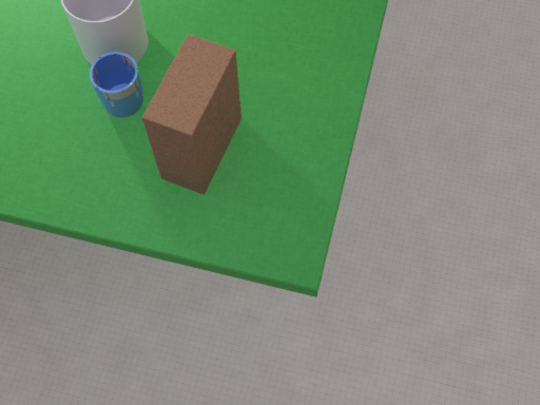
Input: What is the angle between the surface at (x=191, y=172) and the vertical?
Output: 0 degrees
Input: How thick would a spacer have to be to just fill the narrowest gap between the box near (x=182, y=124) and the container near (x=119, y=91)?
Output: 7 cm
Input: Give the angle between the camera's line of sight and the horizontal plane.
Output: 66 degrees
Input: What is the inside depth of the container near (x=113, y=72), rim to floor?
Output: 7 cm
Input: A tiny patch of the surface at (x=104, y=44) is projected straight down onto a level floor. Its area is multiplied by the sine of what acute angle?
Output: 1 degree
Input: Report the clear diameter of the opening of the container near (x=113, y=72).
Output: 6 cm
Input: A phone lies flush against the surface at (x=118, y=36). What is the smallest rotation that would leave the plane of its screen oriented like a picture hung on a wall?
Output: 1 degree
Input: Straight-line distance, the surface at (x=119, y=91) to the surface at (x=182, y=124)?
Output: 17 cm
